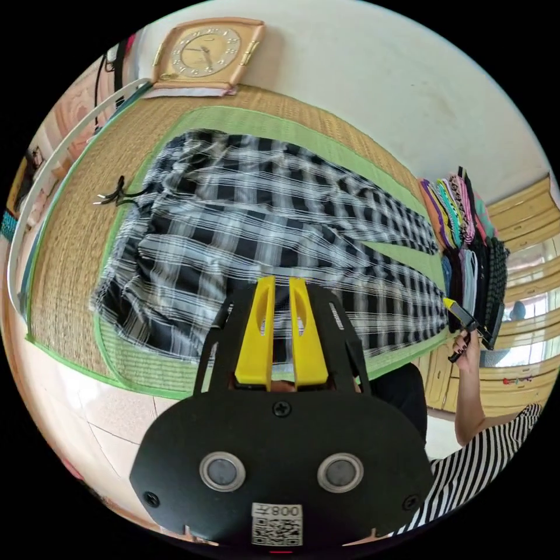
Compute the depth of the point at (164,263) in camera coordinates.
(1) 72.7cm (2) 38.4cm (3) 20.2cm (4) 10.7cm
3
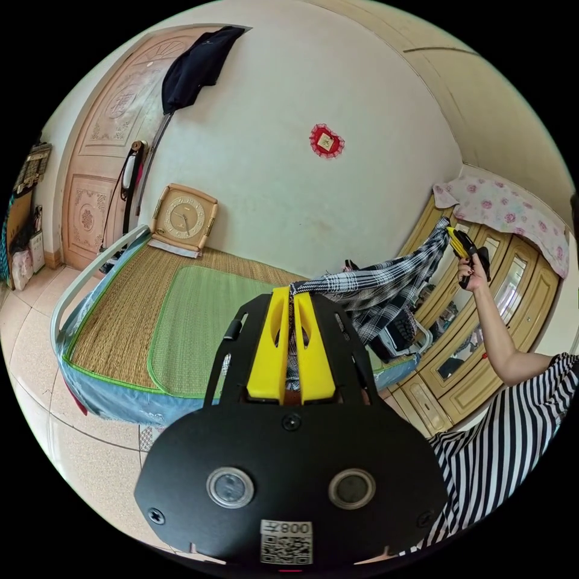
Compute the depth of the point at (383,381) in camera coordinates.
(1) 52.6cm (2) 94.5cm
2
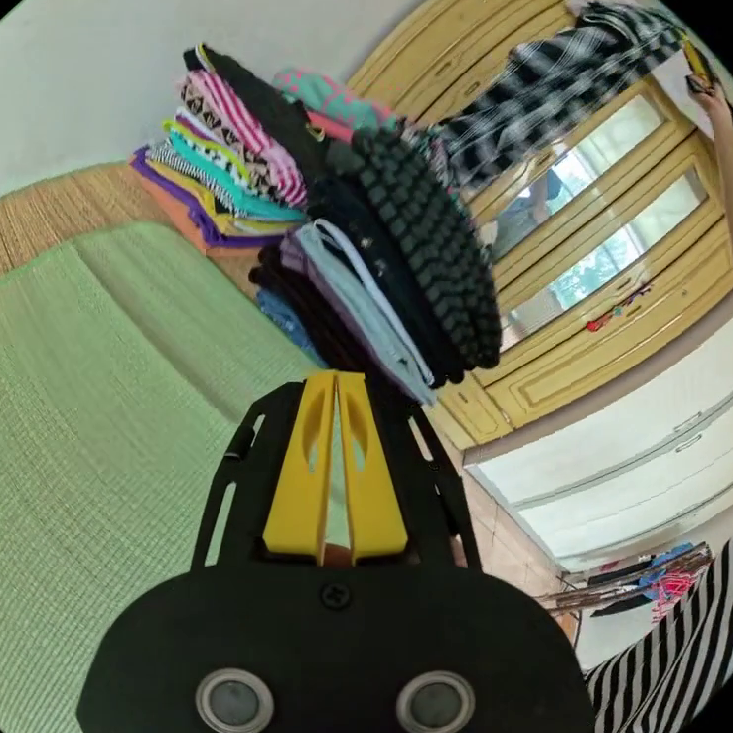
Compute the depth of the point at (167,279) in camera coordinates.
(1) 32.2cm (2) 15.1cm
2
